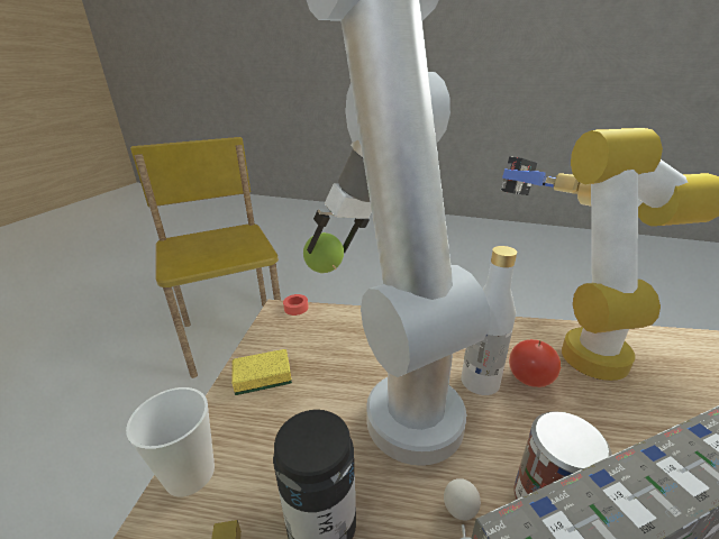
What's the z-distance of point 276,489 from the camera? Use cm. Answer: The camera is 45.6 cm from point 276,489.
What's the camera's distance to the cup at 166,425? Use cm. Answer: Depth: 46.6 cm.
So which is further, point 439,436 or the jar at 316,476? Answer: The farther one is point 439,436.
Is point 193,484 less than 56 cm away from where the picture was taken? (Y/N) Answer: Y
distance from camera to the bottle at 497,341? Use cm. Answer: It's roughly 52.8 cm from the lens.
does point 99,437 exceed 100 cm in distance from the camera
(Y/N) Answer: Y
